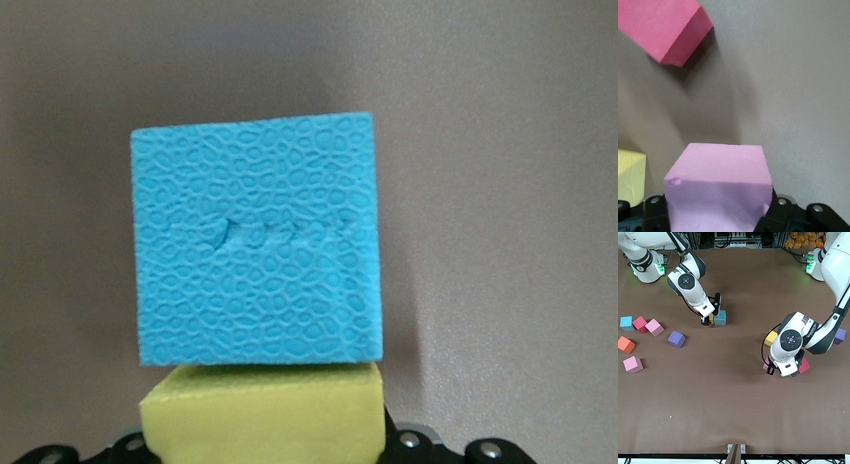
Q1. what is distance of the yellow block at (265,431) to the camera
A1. Somewhere near 97 millimeters.

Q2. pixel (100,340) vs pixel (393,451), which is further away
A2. Pixel (100,340) sits farther back.

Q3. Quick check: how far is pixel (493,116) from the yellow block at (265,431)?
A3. Looks like 132 millimeters.

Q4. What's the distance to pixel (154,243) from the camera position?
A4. Roughly 100 millimeters from the viewpoint.

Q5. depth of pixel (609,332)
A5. Estimated at 154 millimeters.

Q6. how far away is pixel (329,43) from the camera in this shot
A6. Approximately 163 millimeters.

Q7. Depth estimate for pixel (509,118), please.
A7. About 158 millimeters.

